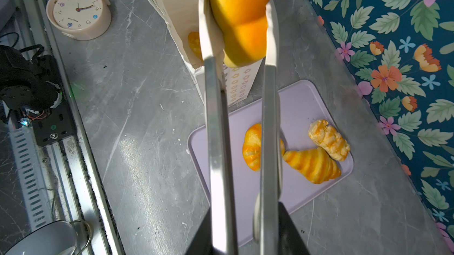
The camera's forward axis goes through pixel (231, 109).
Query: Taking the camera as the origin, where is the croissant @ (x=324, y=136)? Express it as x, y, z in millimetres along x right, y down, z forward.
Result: (199, 68, 463)
